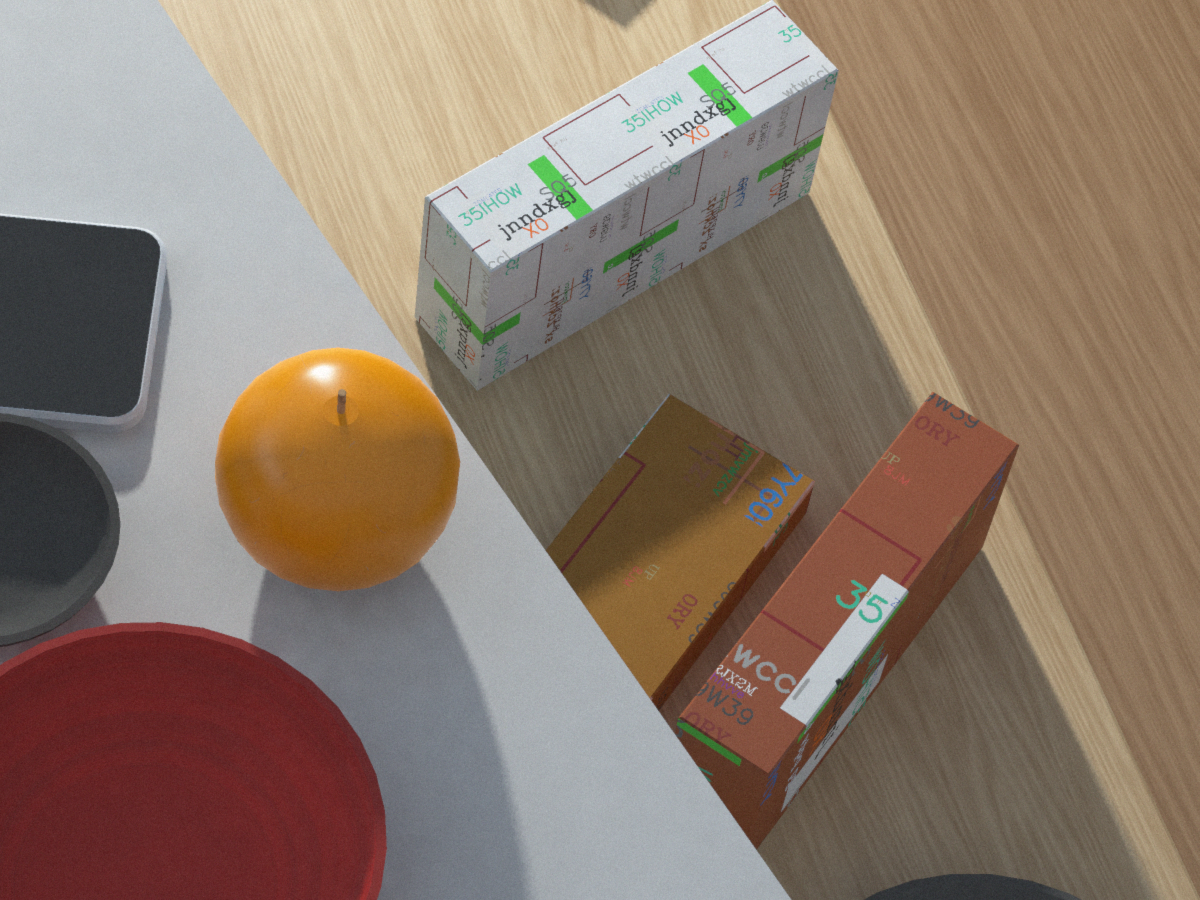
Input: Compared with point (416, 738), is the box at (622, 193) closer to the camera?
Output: No.
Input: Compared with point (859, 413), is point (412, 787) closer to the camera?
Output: Yes.
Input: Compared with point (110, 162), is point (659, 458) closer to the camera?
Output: No.
